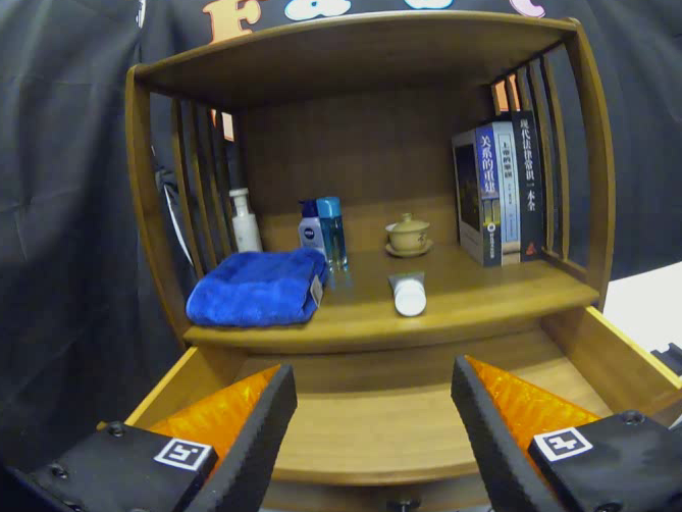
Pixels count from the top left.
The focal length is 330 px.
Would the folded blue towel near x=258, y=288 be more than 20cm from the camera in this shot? Yes.
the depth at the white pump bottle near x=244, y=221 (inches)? 23in.
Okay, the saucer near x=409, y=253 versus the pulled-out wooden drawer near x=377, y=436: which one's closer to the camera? The pulled-out wooden drawer.
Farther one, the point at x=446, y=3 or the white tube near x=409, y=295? The point at x=446, y=3.
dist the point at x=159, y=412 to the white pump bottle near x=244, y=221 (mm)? 397mm.
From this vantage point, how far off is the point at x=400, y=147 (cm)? 63cm.
